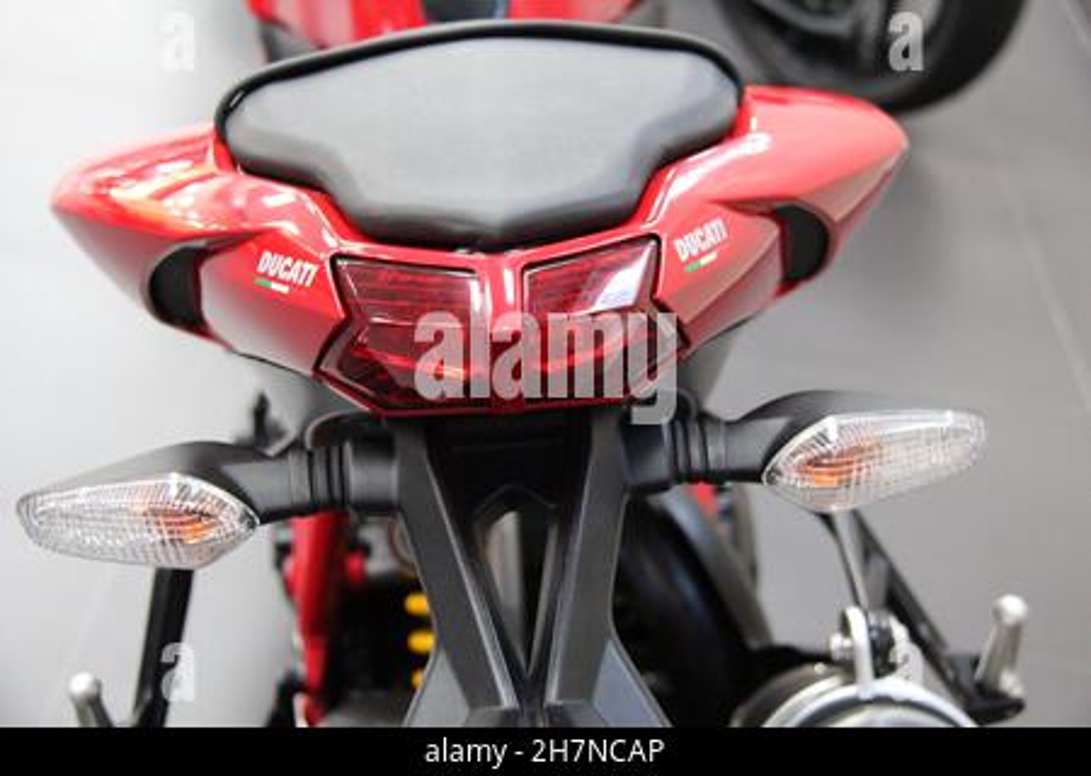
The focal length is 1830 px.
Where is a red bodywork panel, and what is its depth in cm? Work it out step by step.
Position in the image: (318, 234)
Edge pixels: (86, 248), (878, 190)
Apparent span = √((878 − 86)² + (248 − 190)²) = 794 px
Real span ≈ 39.8 cm
Distance from the camera = focal length × real span ÷ apparent span = 1830 × 39.8 ÷ 794 = 91.7 cm
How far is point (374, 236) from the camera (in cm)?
86.0
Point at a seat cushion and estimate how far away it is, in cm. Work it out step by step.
Position in the image: (483, 129)
Edge pixels: (231, 144), (735, 110)
Apparent span = √((735 − 231)² + (144 − 110)²) = 505 px
Real span ≈ 24.6 cm
Distance from the camera = focal length × real span ÷ apparent span = 1830 × 24.6 ÷ 505 = 89.1 cm
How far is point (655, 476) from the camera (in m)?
0.925
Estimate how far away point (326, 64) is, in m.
0.938
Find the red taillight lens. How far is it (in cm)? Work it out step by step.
Position in the image: (483, 347)
Edge pixels: (333, 345), (655, 326)
Apparent span = √((655 − 333)² + (345 − 326)²) = 323 px
Real span ≈ 15.0 cm
Distance from the camera = focal length × real span ÷ apparent span = 1830 × 15.0 ÷ 323 = 85.0 cm
